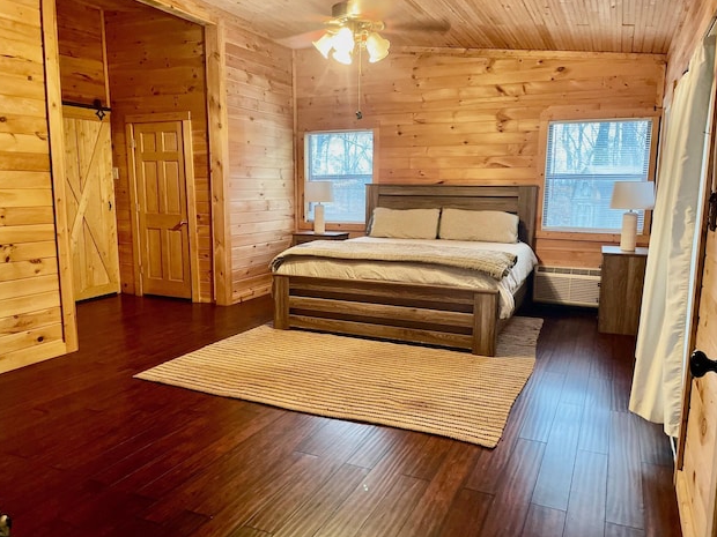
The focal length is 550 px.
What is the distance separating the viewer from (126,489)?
2.18 m

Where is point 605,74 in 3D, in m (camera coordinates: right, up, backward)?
(2.32, 1.83, -5.15)

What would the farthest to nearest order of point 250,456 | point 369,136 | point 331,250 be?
point 369,136
point 331,250
point 250,456

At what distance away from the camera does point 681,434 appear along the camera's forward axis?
2092 millimetres

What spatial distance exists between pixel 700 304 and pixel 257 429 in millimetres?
2019

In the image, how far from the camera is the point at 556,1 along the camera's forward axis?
3743 mm

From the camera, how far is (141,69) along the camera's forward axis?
561 centimetres

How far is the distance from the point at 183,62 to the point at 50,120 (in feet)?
6.56

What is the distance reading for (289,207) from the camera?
6563 mm

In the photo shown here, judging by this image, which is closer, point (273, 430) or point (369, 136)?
point (273, 430)

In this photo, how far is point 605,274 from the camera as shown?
180 inches

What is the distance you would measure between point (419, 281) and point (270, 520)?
2.38m

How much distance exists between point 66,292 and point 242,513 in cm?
256

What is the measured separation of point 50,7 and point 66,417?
8.74 ft

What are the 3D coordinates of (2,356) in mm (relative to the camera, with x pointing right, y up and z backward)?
(-2295, -567, -3525)

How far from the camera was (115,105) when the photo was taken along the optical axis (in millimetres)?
5805

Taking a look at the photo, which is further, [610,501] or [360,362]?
[360,362]

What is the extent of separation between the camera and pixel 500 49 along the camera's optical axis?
215 inches

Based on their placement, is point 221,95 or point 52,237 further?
point 221,95

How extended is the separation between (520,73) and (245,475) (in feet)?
15.5

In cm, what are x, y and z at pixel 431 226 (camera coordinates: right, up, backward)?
(76, 43, -565)

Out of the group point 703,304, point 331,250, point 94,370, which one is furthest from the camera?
point 331,250

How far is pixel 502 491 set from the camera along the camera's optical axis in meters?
2.19
